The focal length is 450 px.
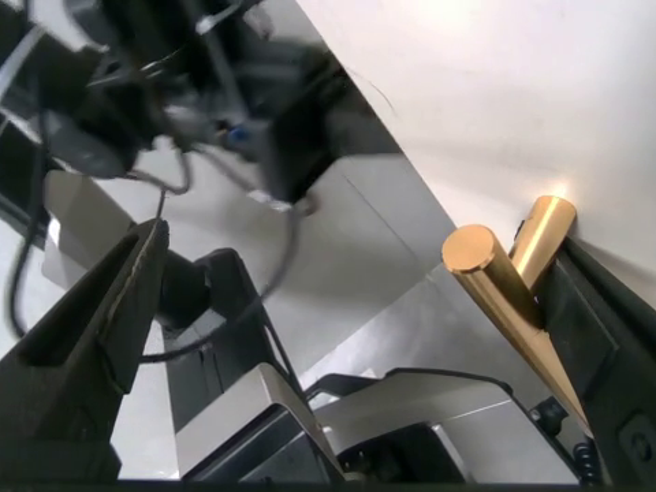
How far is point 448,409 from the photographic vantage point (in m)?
0.634

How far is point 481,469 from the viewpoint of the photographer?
59.4 cm

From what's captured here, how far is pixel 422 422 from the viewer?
0.646m

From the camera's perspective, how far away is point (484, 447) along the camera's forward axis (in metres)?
0.597

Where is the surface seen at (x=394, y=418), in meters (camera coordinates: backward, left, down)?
(-0.665, -0.098, 0.256)

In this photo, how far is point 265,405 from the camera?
0.441 meters

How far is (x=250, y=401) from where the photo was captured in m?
0.461

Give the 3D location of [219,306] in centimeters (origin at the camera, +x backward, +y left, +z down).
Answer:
(-67.2, 16.4, 9.2)

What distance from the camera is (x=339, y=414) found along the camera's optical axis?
0.717m

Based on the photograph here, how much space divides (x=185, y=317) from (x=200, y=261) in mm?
121

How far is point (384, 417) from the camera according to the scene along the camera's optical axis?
673 millimetres

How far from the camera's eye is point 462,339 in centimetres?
86.5

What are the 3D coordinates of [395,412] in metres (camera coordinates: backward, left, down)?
(-0.668, -0.101, 0.247)
